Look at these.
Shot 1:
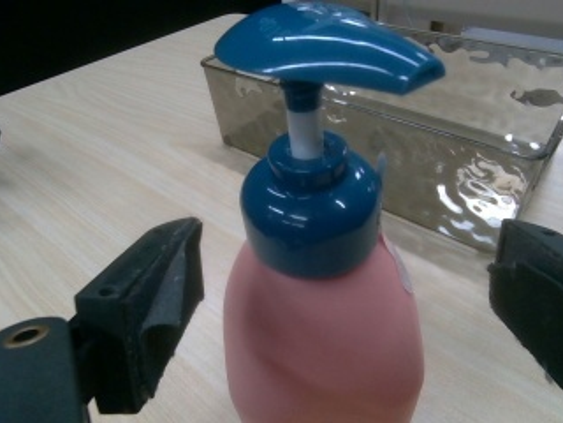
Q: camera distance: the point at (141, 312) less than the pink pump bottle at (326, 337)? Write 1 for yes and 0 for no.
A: 1
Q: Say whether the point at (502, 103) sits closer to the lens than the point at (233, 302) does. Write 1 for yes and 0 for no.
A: 0
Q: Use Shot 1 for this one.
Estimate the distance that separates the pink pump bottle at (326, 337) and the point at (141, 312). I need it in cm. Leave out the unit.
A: 4.8
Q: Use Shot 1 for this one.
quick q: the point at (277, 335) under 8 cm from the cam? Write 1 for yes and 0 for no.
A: 0
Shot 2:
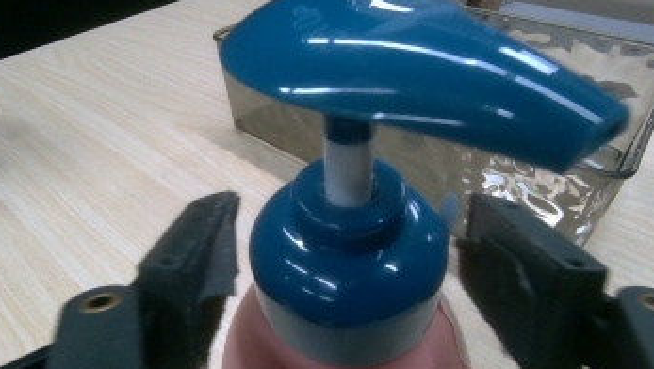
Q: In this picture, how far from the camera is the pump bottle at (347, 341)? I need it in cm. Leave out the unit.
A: 6.9
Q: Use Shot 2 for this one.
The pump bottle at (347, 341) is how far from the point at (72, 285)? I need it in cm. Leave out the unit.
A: 21.5
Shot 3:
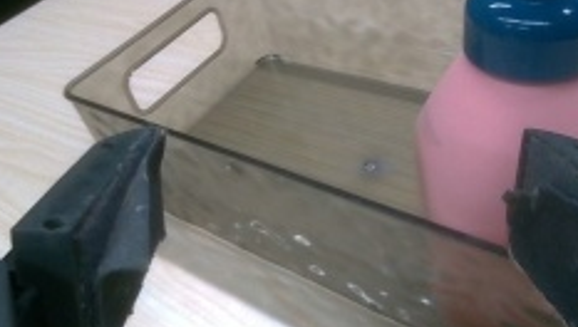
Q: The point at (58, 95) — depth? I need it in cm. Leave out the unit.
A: 42.1
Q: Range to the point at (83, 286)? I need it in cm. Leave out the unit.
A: 6.8
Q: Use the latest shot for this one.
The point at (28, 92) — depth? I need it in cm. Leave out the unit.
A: 43.5
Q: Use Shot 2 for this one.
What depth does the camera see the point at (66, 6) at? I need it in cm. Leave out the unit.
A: 92.9
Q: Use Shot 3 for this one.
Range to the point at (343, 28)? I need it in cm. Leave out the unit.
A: 33.9
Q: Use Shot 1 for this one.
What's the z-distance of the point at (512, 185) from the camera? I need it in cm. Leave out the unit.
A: 19.6
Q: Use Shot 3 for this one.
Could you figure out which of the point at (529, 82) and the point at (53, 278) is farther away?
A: point at (529, 82)
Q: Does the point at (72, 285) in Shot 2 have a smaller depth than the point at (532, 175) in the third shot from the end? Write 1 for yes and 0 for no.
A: 0
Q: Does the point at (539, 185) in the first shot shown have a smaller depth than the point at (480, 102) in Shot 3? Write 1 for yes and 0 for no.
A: 0
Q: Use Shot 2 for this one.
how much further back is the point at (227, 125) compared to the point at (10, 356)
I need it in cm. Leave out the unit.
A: 15.0
